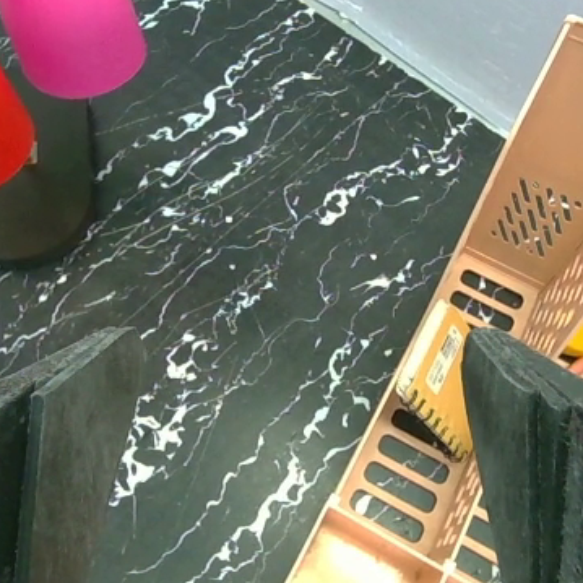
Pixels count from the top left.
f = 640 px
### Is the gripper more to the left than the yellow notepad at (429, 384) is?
Yes.

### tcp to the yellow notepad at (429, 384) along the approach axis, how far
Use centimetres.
13.9 centimetres.

